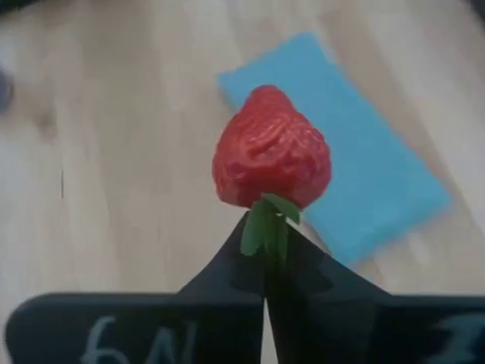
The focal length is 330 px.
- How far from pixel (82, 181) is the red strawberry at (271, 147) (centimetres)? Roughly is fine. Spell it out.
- Thirty-three centimetres.
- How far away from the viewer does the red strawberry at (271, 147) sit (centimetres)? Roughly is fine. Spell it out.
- Nine centimetres.
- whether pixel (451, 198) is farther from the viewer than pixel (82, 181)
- No.
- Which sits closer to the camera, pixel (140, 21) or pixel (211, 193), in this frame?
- Pixel (211, 193).
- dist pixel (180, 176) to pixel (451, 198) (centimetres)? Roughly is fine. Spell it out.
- Twenty-six centimetres.
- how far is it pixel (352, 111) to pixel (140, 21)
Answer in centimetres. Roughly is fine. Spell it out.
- Twenty-nine centimetres.
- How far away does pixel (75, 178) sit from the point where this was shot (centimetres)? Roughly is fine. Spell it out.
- Thirty-six centimetres.
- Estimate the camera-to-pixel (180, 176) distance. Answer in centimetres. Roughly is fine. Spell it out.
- Thirty-four centimetres.
